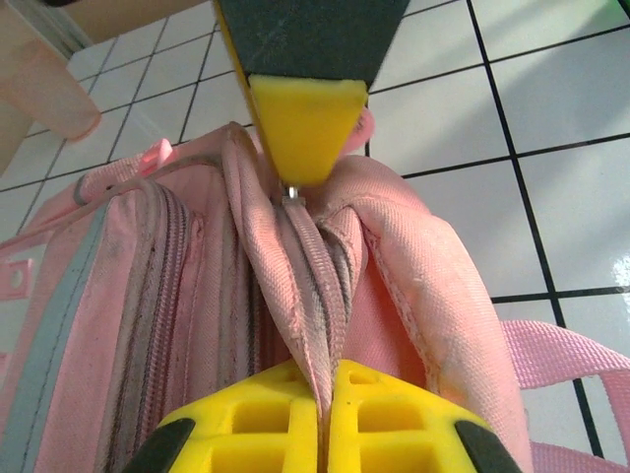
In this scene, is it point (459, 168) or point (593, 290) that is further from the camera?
point (459, 168)

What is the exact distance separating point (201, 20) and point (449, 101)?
40.5cm

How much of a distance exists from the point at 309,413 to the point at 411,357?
4.6 centimetres

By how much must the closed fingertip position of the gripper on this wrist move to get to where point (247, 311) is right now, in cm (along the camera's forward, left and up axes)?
(2.5, 2.1, 1.2)

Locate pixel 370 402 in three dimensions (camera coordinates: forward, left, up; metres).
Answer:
(0.071, -0.011, -0.030)

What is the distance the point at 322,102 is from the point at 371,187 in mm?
29

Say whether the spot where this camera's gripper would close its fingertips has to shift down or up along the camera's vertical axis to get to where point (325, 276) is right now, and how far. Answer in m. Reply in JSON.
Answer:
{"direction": "up", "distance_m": 0.025}

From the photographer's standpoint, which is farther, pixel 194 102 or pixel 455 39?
pixel 194 102

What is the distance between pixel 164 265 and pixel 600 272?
219 mm

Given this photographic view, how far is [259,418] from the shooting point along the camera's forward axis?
0.235 ft

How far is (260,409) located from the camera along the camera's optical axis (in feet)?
0.234

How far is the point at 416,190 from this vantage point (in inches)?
10.81

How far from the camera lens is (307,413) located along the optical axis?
66 millimetres

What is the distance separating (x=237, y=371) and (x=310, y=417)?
0.053m

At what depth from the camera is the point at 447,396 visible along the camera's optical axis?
0.089 metres

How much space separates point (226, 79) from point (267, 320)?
0.388 metres

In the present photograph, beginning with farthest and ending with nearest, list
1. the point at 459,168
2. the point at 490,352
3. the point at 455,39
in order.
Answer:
the point at 455,39
the point at 459,168
the point at 490,352

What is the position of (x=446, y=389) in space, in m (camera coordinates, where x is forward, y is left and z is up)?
(0.089, -0.031, -0.035)

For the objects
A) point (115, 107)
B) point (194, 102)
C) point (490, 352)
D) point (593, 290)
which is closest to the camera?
point (490, 352)

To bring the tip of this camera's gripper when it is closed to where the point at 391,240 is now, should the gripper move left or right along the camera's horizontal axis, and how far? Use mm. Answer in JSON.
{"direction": "right", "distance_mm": 19}

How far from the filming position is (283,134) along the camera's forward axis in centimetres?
11.5

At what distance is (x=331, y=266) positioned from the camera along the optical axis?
98mm

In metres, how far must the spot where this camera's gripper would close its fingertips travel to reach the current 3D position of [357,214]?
0.047

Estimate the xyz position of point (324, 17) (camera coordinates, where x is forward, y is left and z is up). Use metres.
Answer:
(0.098, -0.003, 0.056)

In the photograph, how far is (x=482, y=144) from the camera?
27.4 cm

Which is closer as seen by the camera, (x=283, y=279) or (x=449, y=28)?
(x=283, y=279)

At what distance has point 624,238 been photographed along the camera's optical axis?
21.1cm
